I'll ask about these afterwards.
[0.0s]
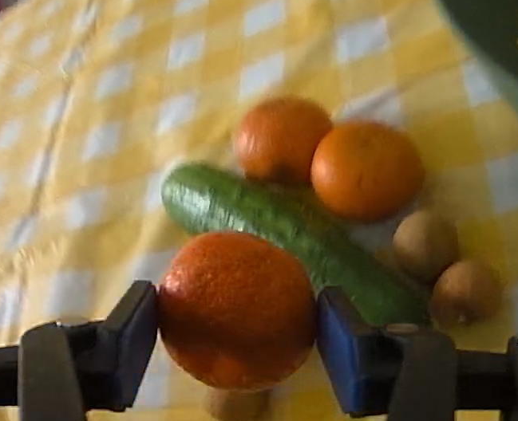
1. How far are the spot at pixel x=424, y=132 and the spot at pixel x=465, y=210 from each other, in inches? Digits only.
1.8
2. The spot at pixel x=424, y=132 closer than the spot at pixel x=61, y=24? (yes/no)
Yes
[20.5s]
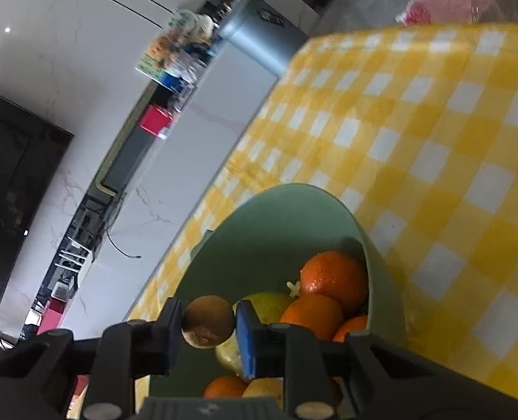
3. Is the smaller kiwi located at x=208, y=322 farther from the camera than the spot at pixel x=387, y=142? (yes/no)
No
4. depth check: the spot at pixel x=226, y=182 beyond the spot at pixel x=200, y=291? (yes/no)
Yes
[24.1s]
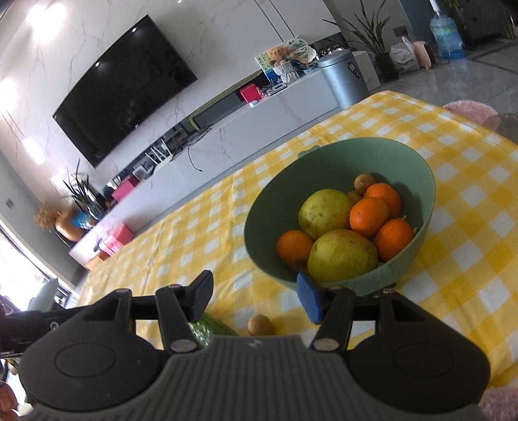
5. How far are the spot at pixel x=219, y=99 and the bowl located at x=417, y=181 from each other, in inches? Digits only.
71.3
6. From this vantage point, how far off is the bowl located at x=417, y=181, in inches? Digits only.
7.7
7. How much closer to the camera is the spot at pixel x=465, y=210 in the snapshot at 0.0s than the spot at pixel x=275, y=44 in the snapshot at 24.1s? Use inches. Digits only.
49.1
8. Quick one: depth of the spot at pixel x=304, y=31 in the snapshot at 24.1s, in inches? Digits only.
55.9
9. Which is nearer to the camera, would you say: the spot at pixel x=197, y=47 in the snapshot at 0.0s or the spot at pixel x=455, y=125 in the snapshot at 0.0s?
spot at pixel x=455, y=125 in the snapshot at 0.0s
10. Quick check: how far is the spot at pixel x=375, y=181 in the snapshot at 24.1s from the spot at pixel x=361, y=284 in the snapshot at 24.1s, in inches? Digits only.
6.7
